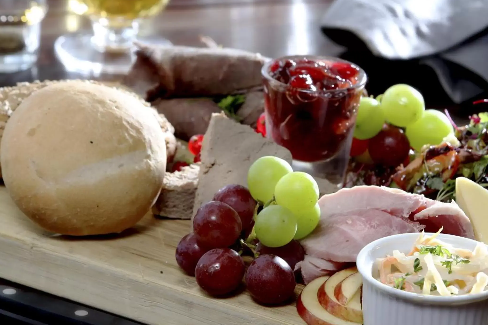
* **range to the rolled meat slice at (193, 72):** 35.6 inches
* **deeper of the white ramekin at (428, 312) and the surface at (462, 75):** the surface at (462, 75)
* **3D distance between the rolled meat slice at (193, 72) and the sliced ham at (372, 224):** 10.3 inches
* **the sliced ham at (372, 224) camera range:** 27.2 inches
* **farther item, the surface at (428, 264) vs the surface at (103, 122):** the surface at (103, 122)
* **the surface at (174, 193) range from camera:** 29.9 inches
